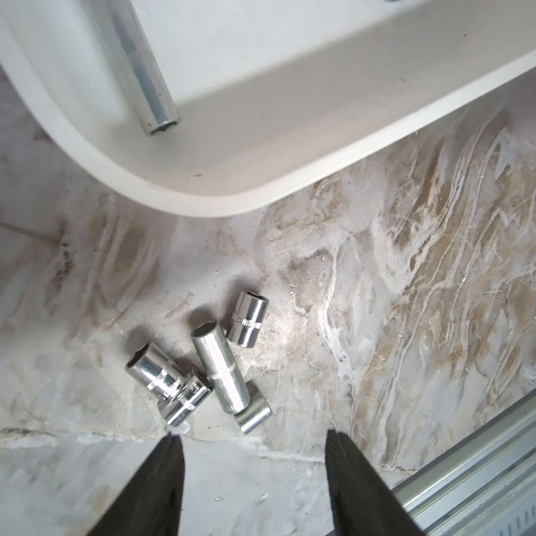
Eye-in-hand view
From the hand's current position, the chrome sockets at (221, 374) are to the left.
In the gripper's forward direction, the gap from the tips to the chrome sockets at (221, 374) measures 5.6 cm.
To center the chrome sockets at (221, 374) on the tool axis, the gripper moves 1.8 cm to the left and 2.3 cm down.
